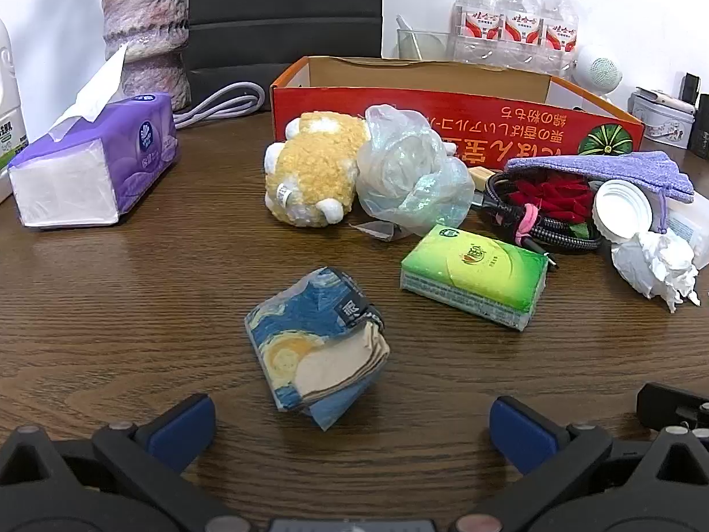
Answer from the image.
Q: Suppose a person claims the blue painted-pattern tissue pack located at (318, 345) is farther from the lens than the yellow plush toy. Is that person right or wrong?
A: wrong
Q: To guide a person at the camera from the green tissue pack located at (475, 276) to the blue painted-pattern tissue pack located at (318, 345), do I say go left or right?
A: left
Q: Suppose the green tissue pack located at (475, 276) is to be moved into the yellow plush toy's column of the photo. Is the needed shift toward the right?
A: no
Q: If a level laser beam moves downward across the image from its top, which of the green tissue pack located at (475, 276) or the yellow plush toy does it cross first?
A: the yellow plush toy
